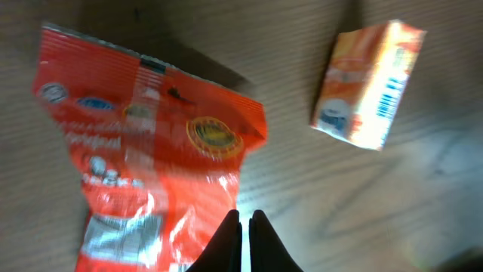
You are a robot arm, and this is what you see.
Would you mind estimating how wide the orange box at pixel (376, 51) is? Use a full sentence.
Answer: A gripper closing on the orange box at pixel (376, 51) needs an opening of about 5.3 cm.
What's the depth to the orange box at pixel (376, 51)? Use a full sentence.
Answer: The estimated depth of the orange box at pixel (376, 51) from the camera is 13.9 cm.
